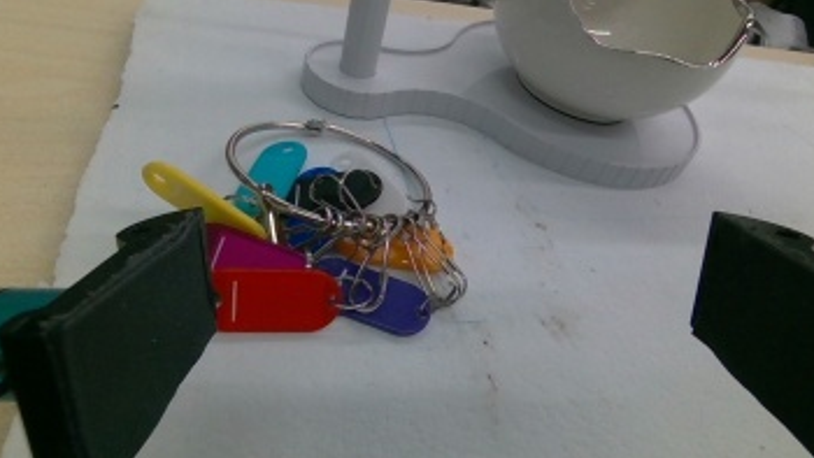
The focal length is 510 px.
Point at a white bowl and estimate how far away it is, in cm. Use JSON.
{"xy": [622, 15], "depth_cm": 32.9}
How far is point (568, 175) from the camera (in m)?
0.274
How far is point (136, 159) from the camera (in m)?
0.213
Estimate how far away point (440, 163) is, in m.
0.258
